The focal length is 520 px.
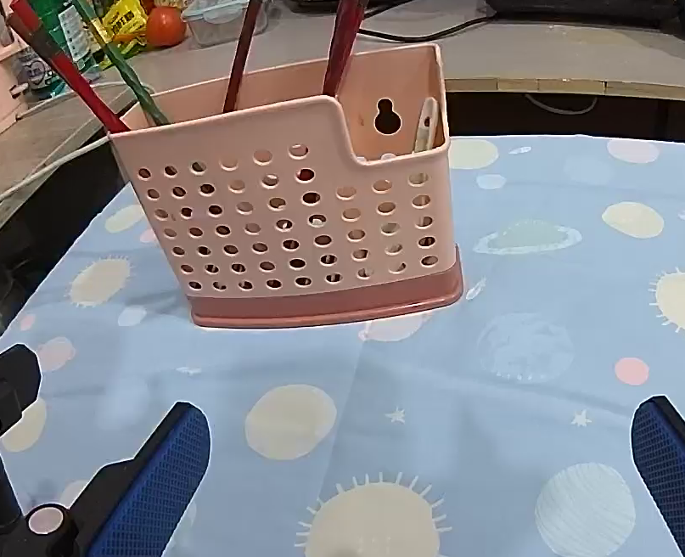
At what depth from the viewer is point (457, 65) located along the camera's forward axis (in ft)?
1.759

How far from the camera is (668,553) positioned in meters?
0.176

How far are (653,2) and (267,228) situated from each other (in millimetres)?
637

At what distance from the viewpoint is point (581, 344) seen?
27.4 cm

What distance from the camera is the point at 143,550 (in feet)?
0.271

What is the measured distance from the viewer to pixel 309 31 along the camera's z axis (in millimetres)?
722

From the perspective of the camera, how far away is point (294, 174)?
266 millimetres

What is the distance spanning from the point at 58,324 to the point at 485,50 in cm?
53.6

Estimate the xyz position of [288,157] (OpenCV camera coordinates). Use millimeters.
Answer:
(-28, -60, 260)

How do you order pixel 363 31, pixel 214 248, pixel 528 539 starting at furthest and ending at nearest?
pixel 363 31 > pixel 214 248 > pixel 528 539

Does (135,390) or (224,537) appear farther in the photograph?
(135,390)

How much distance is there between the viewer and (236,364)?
1.056 feet

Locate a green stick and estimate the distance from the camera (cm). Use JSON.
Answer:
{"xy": [121, 64], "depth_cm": 29.1}

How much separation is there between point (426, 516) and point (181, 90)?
10.99 inches

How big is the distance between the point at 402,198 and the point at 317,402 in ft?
0.398

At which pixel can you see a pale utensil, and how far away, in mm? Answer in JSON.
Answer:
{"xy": [424, 126], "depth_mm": 298}

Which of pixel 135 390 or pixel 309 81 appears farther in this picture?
pixel 135 390

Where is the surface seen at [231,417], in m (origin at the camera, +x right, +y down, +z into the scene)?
(-0.065, 0.079, 0.292)

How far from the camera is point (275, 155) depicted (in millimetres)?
260
